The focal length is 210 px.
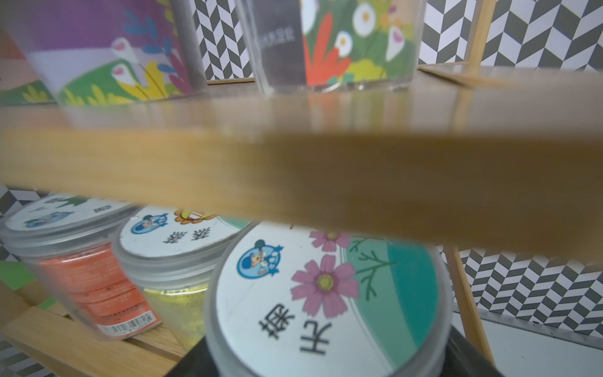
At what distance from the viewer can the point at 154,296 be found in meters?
0.10

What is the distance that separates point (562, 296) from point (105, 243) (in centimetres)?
66.9

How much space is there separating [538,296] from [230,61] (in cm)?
76.8

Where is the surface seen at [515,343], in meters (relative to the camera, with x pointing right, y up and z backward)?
(0.398, -0.275, -0.424)

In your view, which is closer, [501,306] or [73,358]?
[73,358]

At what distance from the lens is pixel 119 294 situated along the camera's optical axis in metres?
0.14

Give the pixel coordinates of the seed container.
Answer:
(326,294)

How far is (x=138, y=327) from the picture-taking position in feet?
0.48

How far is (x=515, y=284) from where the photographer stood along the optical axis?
0.42 m

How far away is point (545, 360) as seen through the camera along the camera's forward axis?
39.8cm

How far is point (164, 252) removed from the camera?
94mm

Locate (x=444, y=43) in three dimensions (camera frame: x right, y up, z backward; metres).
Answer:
(0.177, 0.203, -0.295)

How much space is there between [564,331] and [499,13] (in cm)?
57.3

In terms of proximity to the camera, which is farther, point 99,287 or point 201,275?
point 99,287

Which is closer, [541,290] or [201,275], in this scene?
[201,275]

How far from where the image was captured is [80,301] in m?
0.13

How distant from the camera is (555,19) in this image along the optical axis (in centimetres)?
25.1

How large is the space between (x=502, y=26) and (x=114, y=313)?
476 mm
